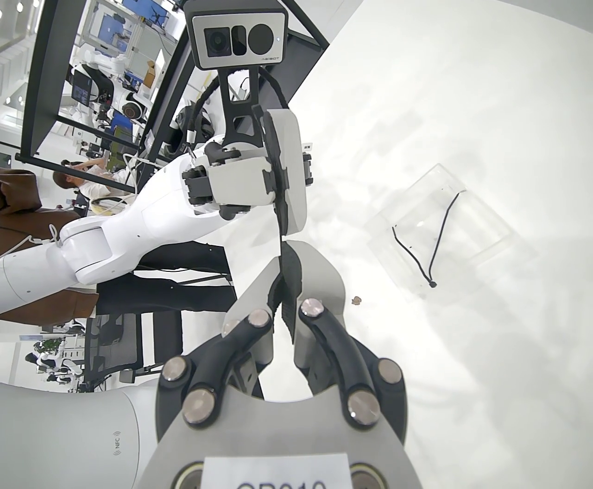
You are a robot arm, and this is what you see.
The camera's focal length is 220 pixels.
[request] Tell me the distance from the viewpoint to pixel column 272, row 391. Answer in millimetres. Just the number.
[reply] 359
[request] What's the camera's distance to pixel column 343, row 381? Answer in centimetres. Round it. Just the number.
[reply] 6
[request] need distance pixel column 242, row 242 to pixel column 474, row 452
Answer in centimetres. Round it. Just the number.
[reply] 45
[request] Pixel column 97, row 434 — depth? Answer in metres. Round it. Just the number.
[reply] 0.34
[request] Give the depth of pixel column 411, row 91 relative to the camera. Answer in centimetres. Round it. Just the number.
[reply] 27
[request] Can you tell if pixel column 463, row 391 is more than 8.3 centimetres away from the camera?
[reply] Yep
